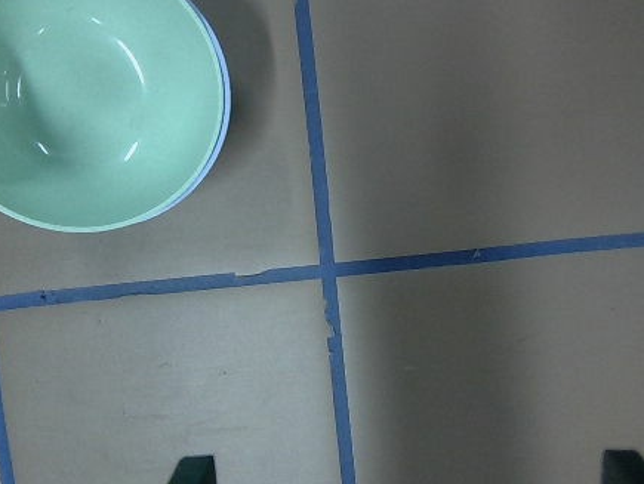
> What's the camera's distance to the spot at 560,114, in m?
~0.453m
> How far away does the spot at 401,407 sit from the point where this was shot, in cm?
~48.3cm
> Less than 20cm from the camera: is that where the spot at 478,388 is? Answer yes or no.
no
